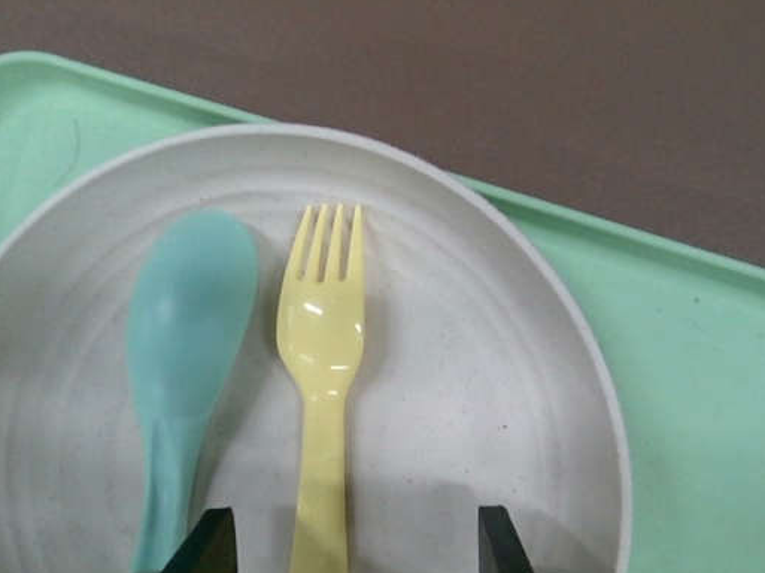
Question: How far left/right must the TCP travel to sit in line with the light-green tray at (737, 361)? A rough figure will do.
Answer: 0.11 meters to the right.

Question: How far left/right must the TCP travel to sit in line with the round off-white plate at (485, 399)? A rough figure will do.
Answer: 0.04 meters to the right.

Question: How far left/right must the TCP travel to sit in line with the teal spoon? A rough figure will do.
Answer: 0.04 meters to the left.

Question: How far left/right must the TCP travel to sit in line with the fork? A rough figure will do.
Answer: 0.01 meters to the left.

Question: Is the light-green tray still farther away than 0.02 meters along the line the tool tip is pointing? True or false?
Answer: False.

Question: Along the gripper's pointing direction, how far is the fingertip plane from the round off-white plate? A rough figure will do.
Answer: Approximately 0.01 meters.

